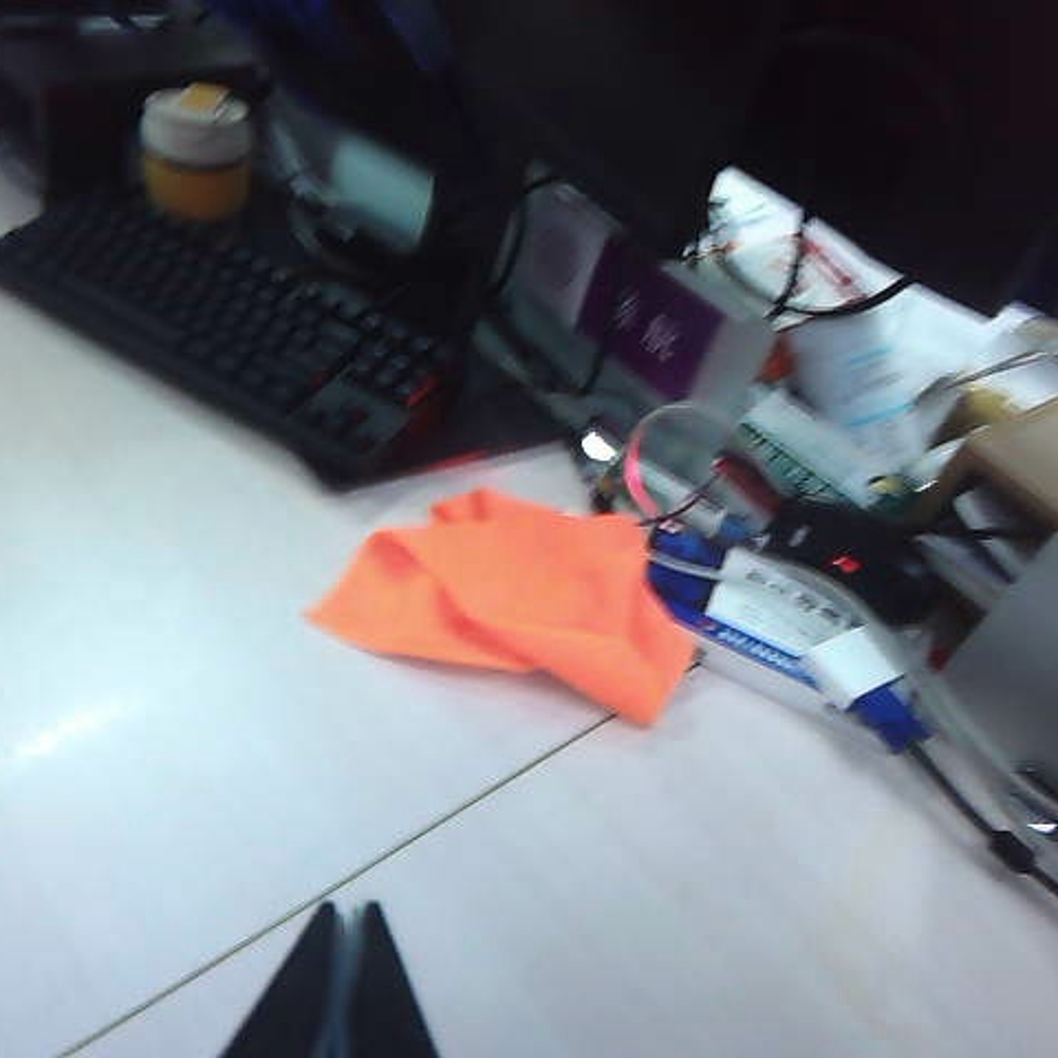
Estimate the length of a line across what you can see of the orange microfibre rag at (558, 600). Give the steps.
Actual size ≈ 21.1 cm
Endpoints: (363, 547), (691, 636)
Size in the image = √((691 − 363)² + (636 − 547)²) = 340 px
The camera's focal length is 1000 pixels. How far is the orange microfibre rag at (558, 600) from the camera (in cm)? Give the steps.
Depth = focal length × actual size ÷ size in the image = 1000 × 21.1 ÷ 340 = 62.1 cm
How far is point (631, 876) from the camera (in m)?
0.517
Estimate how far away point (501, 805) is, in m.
0.531
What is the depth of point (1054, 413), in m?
0.681
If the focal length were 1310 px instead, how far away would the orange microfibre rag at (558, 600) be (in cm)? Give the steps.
Depth = focal length × actual size ÷ size in the image = 1310 × 21.1 ÷ 340 = 81.3 cm
